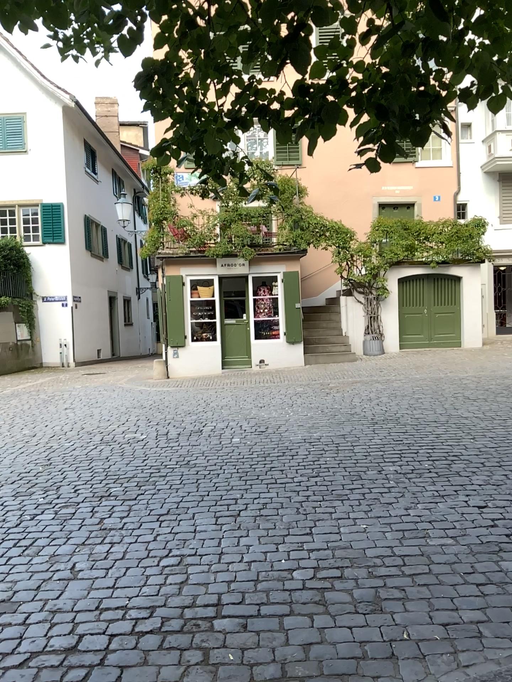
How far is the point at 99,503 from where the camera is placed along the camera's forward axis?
15.4 ft

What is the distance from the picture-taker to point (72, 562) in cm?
361

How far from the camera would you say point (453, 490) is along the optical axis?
445cm

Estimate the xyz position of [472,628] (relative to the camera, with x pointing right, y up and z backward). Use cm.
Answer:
(101, -136, -267)

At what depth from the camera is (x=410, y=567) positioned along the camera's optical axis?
331cm

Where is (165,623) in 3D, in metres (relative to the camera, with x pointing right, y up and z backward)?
(-0.46, -1.43, -2.85)

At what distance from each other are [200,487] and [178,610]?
1.97 meters

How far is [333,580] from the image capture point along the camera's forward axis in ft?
10.5

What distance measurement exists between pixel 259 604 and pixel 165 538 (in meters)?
1.11

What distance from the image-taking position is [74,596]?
3160mm

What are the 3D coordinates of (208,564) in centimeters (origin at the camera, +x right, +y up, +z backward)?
(-30, -138, -348)

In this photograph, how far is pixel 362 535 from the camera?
3.79 meters

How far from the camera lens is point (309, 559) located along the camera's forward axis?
11.5ft

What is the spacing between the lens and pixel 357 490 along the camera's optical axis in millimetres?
4602
